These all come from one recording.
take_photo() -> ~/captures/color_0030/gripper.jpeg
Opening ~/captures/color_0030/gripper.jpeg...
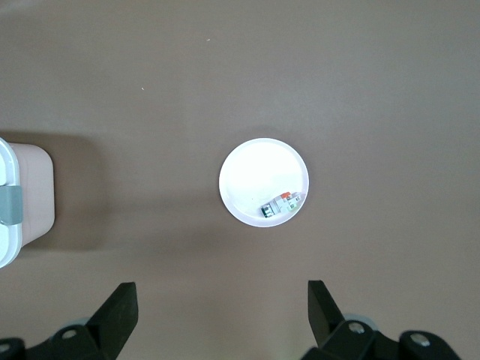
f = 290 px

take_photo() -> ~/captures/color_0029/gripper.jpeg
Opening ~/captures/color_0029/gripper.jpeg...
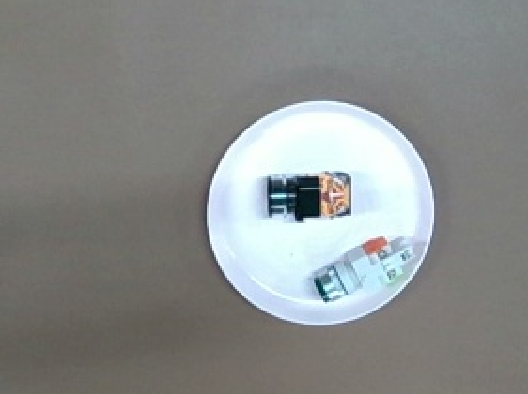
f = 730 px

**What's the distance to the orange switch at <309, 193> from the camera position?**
58.1 cm

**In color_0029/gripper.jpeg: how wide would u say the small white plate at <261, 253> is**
18.6 cm

